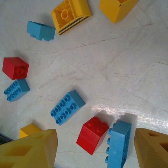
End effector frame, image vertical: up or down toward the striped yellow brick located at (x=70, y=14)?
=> up
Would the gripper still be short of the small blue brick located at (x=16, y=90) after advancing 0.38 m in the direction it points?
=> no
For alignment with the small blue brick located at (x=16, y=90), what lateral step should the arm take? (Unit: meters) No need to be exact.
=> 0.17 m left
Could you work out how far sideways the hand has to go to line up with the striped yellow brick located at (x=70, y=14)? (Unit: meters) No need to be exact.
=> 0.03 m left
